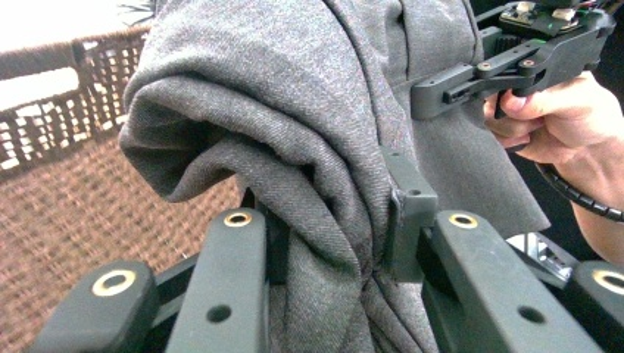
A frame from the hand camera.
Looking through the camera, the garment @ column 324, row 147 is about 78 mm away.
Depth-wise, the surface at column 33, row 287 exceeds the surface at column 451, row 41 by 71 mm.
The distance between the camera and the surface at column 227, row 38 comes out to 76 mm.
